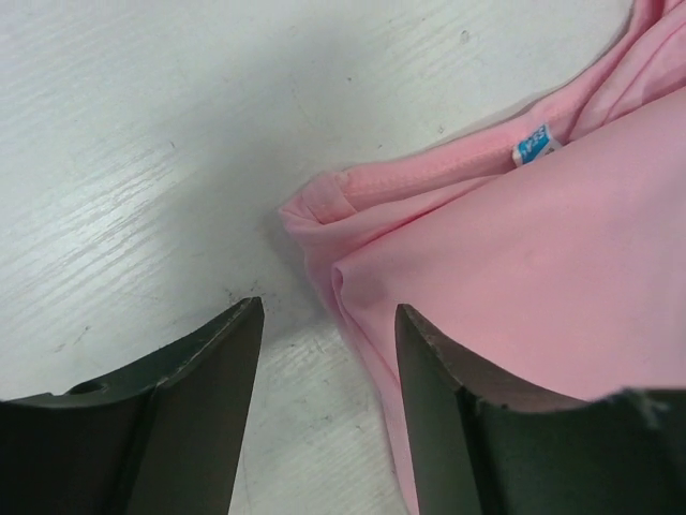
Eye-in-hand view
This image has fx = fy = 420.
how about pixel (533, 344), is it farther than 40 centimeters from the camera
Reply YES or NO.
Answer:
NO
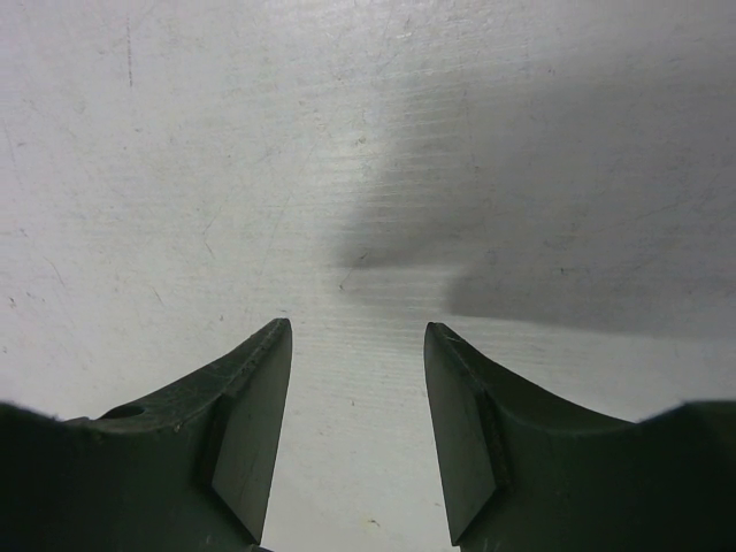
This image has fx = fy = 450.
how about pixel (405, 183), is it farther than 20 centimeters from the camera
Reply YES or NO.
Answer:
NO
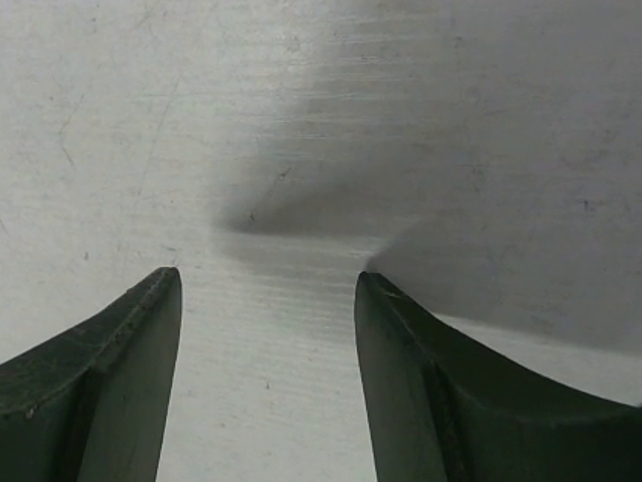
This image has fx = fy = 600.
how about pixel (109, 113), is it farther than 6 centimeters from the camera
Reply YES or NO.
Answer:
YES
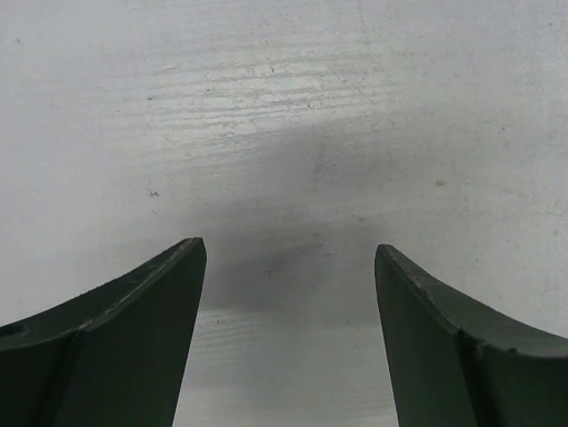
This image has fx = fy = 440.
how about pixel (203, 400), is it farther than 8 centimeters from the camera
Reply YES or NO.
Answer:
YES
